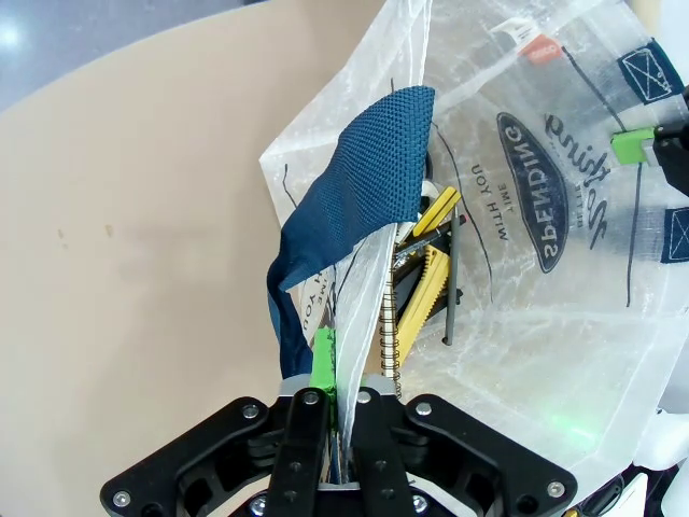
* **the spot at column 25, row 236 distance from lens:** 0.325 m
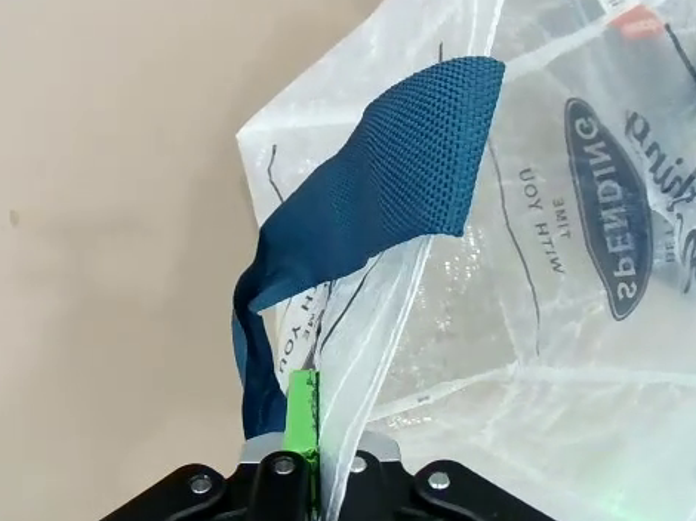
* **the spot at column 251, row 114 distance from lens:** 0.408 m
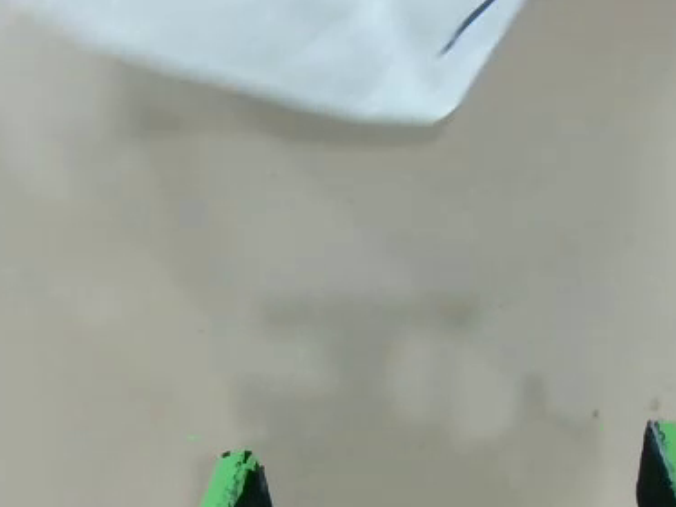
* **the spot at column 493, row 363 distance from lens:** 0.246 m
